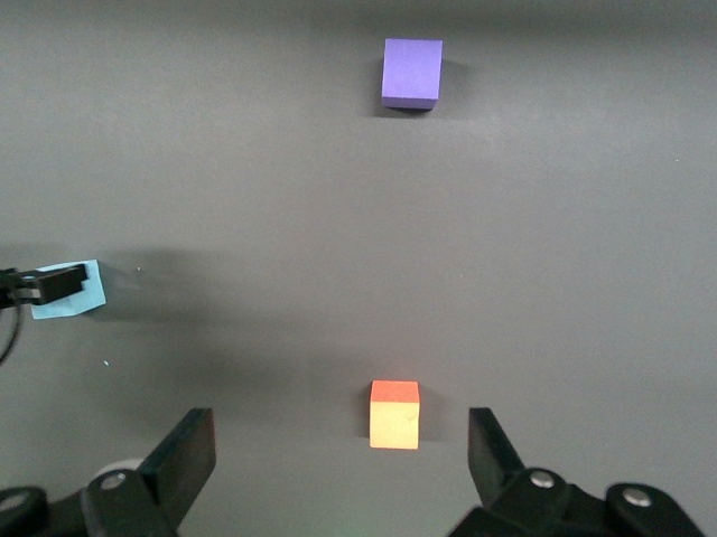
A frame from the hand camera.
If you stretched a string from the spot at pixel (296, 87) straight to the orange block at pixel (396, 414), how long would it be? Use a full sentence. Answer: The spot at pixel (296, 87) and the orange block at pixel (396, 414) sit about 41.7 cm from each other.
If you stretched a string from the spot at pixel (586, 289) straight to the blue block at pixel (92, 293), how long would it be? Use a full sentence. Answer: The spot at pixel (586, 289) and the blue block at pixel (92, 293) sit about 64.3 cm from each other.
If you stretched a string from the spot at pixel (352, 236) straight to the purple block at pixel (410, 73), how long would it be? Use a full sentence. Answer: The spot at pixel (352, 236) and the purple block at pixel (410, 73) sit about 20.2 cm from each other.
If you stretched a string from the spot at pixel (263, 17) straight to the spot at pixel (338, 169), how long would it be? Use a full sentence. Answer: The spot at pixel (263, 17) and the spot at pixel (338, 169) sit about 20.0 cm from each other.
